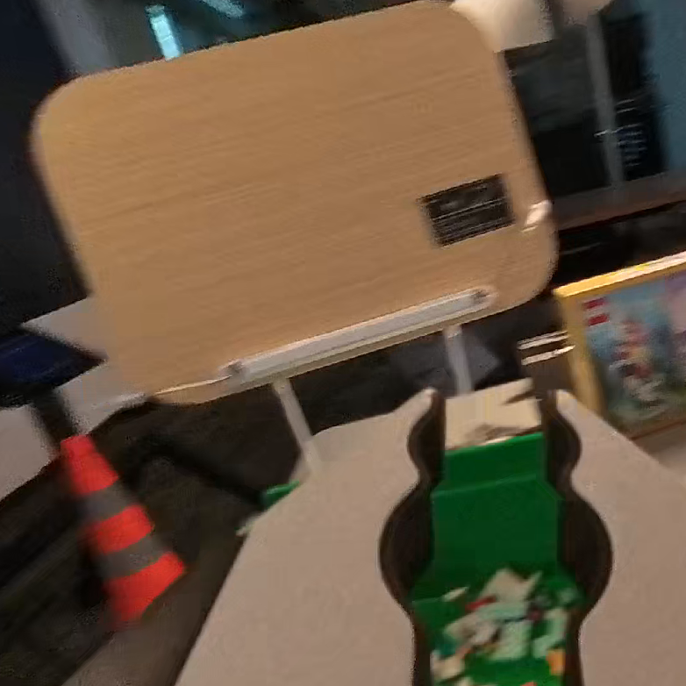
Compute the depth of the orange cone at (117, 529) in camera coordinates. In millimetres, please. Answer in JSON. Answer: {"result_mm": 1506}
How much more distant from the viewpoint is the surface at (421, 302) than the green bin at (504, 501)? In millimetres, please. Answer in JSON. Answer: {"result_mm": 137}
Report the point-to-point distance between the orange cone at (117, 529) and the green bin at (504, 501). In millimetres, please. Answer in JSON. Answer: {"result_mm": 1236}
Where along the depth axis is the surface at (182, 146), counting from the camera? In millimetres, please. Answer in JSON. Answer: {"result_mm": 583}
In the actual world, the surface at (182, 146) is how far from the surface at (648, 407)? In millimetres, please. Answer in JSON. Answer: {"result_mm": 421}
